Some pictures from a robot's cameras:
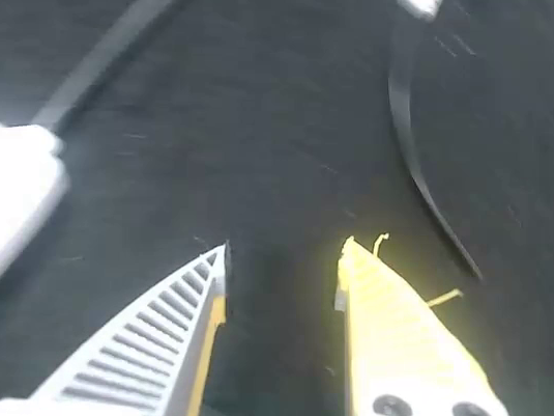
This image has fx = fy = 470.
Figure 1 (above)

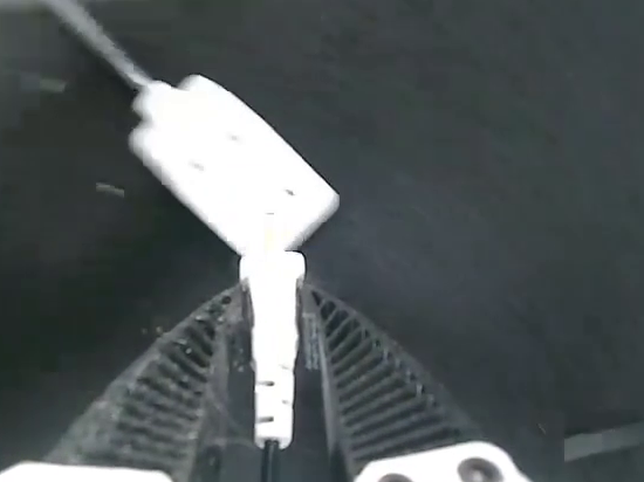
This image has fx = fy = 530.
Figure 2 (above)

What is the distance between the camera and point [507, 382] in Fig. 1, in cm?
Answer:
19.0
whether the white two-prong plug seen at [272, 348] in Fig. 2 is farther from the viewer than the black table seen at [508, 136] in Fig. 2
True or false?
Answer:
false
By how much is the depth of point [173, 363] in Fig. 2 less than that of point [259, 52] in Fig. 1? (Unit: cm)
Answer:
10.0
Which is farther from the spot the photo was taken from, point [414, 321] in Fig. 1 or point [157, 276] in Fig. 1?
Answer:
point [157, 276] in Fig. 1
